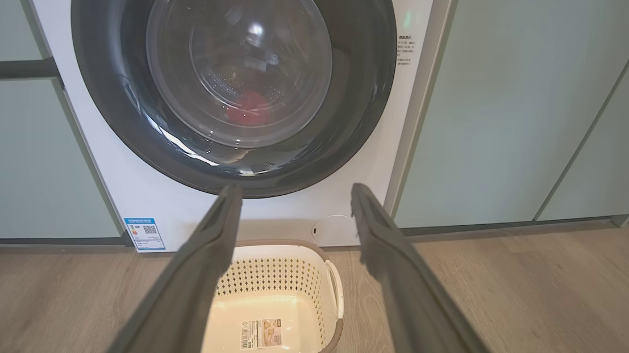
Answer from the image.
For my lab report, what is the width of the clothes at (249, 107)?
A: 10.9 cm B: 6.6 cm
B
